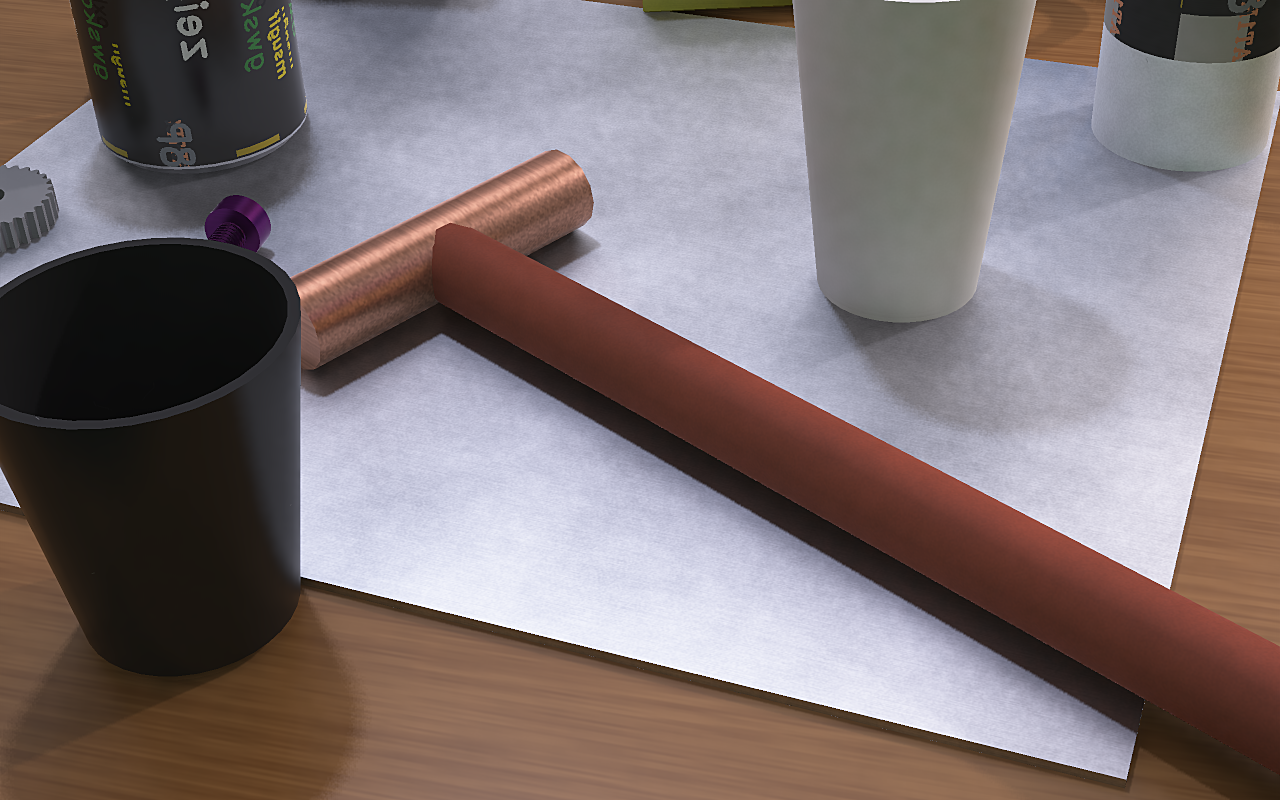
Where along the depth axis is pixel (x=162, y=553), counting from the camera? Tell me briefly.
The depth is 0.416 metres.
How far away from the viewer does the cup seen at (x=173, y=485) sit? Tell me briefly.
0.403 metres.
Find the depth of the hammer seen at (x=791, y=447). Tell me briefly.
0.474 metres.
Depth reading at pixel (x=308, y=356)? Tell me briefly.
0.542 metres from the camera.
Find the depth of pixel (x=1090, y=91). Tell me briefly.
Roughly 0.676 metres from the viewpoint.
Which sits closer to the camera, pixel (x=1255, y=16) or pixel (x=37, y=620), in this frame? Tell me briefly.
Should be pixel (x=37, y=620).
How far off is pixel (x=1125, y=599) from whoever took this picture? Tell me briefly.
0.420 metres, roughly.
